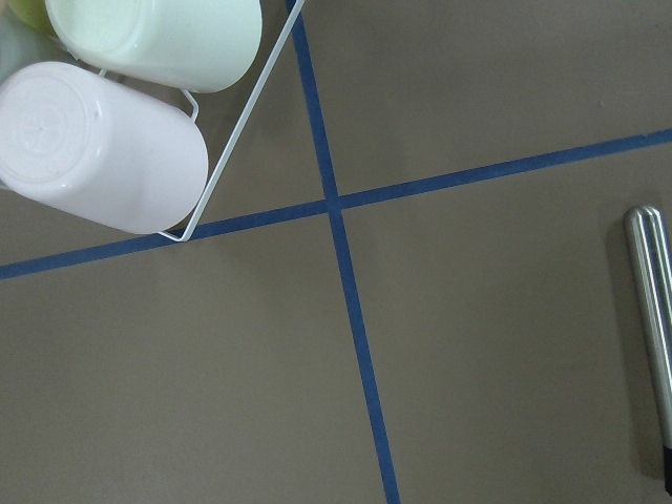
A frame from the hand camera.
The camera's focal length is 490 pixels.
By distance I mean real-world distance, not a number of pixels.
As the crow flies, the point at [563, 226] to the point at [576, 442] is 16.1 centimetres.
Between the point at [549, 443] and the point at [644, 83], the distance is 27.4 centimetres.
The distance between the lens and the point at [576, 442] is 36.1 centimetres.
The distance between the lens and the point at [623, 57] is 35.6 centimetres.
